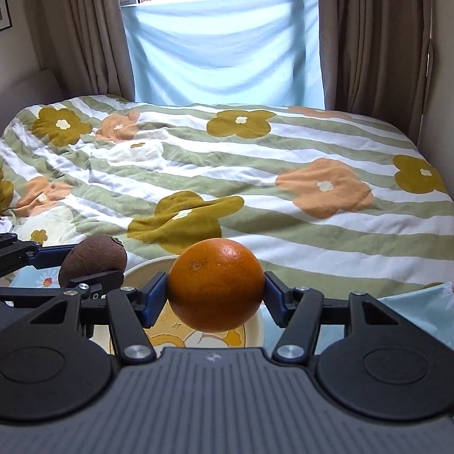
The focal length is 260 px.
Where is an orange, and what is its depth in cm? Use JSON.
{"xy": [216, 279], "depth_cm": 11.6}
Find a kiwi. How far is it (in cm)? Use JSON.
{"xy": [100, 253], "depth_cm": 18.7}
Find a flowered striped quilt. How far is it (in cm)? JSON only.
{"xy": [335, 200], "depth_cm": 63.4}
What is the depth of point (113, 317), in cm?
7.4
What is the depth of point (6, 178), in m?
0.814
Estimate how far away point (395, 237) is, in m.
0.515
